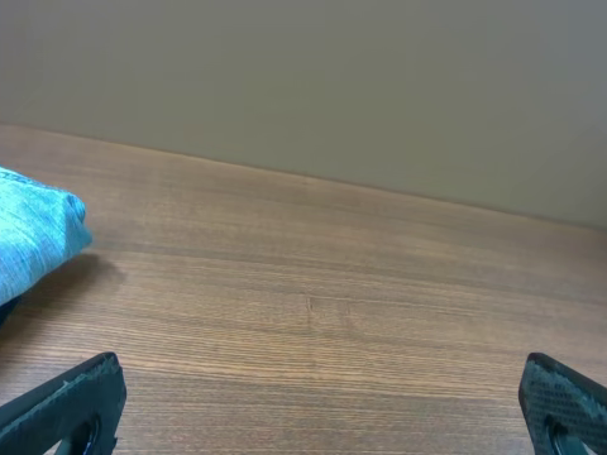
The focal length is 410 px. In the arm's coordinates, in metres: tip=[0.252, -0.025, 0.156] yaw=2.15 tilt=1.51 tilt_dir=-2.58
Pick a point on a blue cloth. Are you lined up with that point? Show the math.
Blue cloth: at (3, 229)
Spot straight below the gripper: below the picture
Offset right in the picture: about -0.194 m
Offset up in the picture: about 0.167 m
Picture right, in the arm's axes = (cos(yaw), sin(yaw)) = (cos(2.15), sin(2.15)) = (-0.547, 0.837)
Picture up, in the arm's axes = (-sin(yaw), cos(yaw)) = (-0.837, -0.547)
Move = offset right * picture right + offset up * picture up = -0.194 * (-0.547, 0.837) + 0.167 * (-0.837, -0.547) = (-0.034, -0.254) m
New position = tip + move = (0.252, -0.025) + (-0.034, -0.254) = (0.218, -0.279) m
Length of the move = sqrt((-0.034)^2 + (-0.254)^2) = 0.256 m
Lined up (within 0.02 m)? 0.256 >= 0.02, so no
